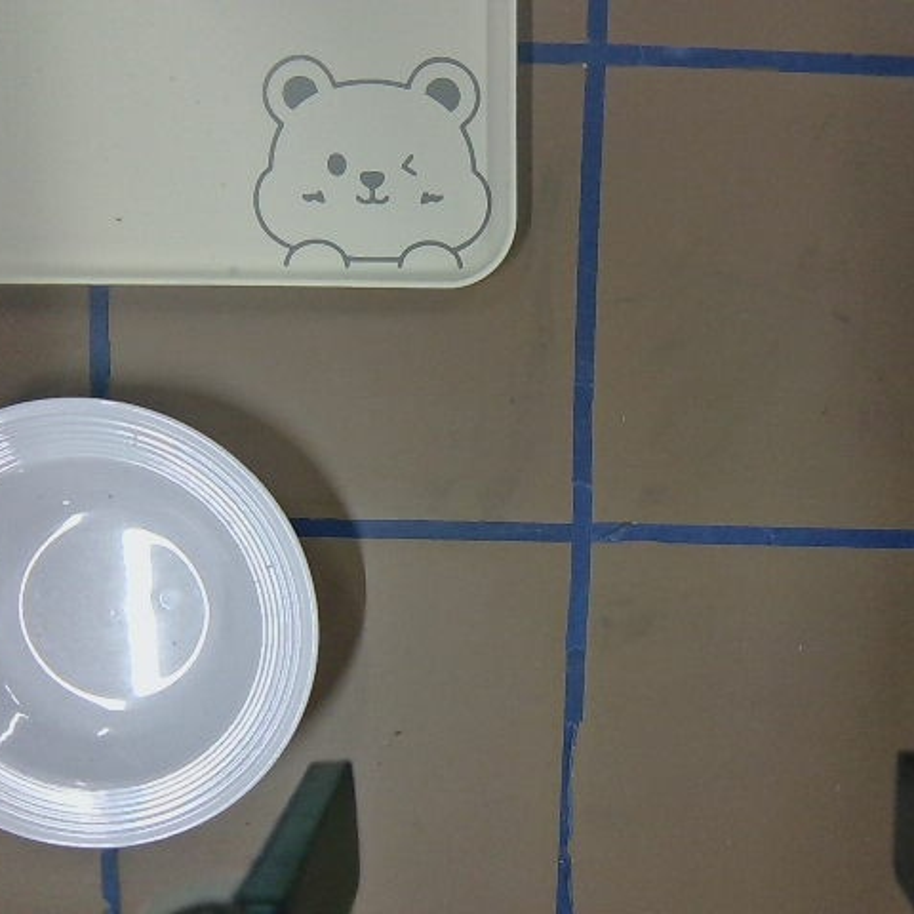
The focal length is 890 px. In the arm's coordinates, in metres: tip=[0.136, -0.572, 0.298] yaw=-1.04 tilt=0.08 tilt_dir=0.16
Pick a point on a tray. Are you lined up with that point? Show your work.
Tray: pixel (134, 132)
Spot straight below the gripper: (563, 544)
Error right in the image ≈ -0.205 m
Error up in the image ≈ 0.210 m
Image right, in the arm's axes = (cos(yaw), sin(yaw)) = (cos(-1.04), sin(-1.04)) = (0.506, -0.862)
Image up, in the arm's axes = (-sin(yaw), cos(yaw)) = (0.862, 0.506)
Move = error right × image right + error up × image up = -0.205 × (0.506, -0.862) + 0.210 × (0.862, 0.506) = (0.077, 0.283) m
Target = tip + move = (0.136, -0.572) + (0.077, 0.283) = (0.213, -0.289) m
Distance to move = √(0.077² + 0.283²) = 0.293 m
Lined up (within 0.02 m)? 0.293 ≥ 0.02, so no
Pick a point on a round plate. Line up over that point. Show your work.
Round plate: pixel (120, 617)
Spot straight below the gripper: (563, 544)
Error right in the image ≈ -0.228 m
Error up in the image ≈ -0.031 m
Image right, in the arm's axes = (cos(yaw), sin(yaw)) = (cos(-1.04), sin(-1.04)) = (0.506, -0.862)
Image up, in the arm's axes = (-sin(yaw), cos(yaw)) = (0.862, 0.506)
Move = error right × image right + error up × image up = -0.228 × (0.506, -0.862) + (-0.031) × (0.862, 0.506) = (-0.142, 0.181) m
Target = tip + move = (0.136, -0.572) + (-0.142, 0.181) = (-0.006, -0.391) m
Distance to move = √((-0.142)² + 0.181²) = 0.230 m
Lined up already (within 0.02 m)? 0.230 ≥ 0.02, so no
